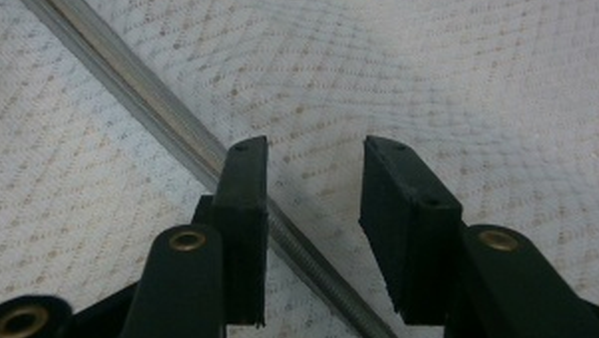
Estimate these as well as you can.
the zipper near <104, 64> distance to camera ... 13.5 centimeters
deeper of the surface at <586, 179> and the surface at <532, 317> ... the surface at <586, 179>
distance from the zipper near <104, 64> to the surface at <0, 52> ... 3.4 centimeters
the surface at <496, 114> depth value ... 14.5 centimeters
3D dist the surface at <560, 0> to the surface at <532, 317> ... 14.8 centimeters
